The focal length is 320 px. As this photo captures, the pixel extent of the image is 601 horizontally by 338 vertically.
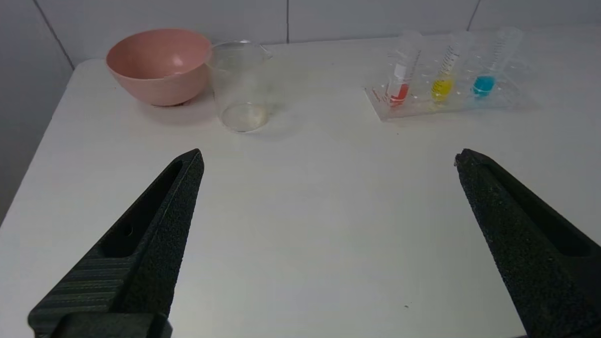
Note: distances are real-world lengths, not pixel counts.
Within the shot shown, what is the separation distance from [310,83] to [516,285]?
19.31 inches

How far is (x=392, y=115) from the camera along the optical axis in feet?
1.614

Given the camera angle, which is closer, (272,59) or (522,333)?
(522,333)

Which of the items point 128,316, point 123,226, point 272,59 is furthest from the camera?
point 272,59

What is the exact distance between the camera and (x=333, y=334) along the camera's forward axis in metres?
0.295

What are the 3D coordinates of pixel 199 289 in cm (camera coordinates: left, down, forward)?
(10.1, 12.0, 32.1)

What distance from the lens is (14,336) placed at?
292 millimetres

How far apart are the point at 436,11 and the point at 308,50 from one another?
28.9 centimetres

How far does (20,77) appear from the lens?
597 millimetres

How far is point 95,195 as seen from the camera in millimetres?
392

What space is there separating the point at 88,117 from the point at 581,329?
0.571 metres

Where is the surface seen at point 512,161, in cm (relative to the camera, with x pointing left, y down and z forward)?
(-29.3, -1.1, 43.9)

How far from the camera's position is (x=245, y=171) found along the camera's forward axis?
1.376 ft

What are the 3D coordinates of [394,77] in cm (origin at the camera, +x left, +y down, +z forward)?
(-14.1, -13.7, 48.0)

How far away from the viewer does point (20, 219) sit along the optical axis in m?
0.369

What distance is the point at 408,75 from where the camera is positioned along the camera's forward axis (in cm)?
47.0

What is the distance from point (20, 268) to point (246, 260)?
0.761 feet

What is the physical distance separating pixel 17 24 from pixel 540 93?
34.52 inches

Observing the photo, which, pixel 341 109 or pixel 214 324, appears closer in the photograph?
pixel 214 324

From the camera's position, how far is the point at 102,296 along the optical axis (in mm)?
66

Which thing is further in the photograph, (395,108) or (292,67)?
(292,67)

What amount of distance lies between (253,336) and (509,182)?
26.9 centimetres

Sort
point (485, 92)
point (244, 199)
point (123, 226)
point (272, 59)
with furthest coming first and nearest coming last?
point (272, 59)
point (485, 92)
point (244, 199)
point (123, 226)
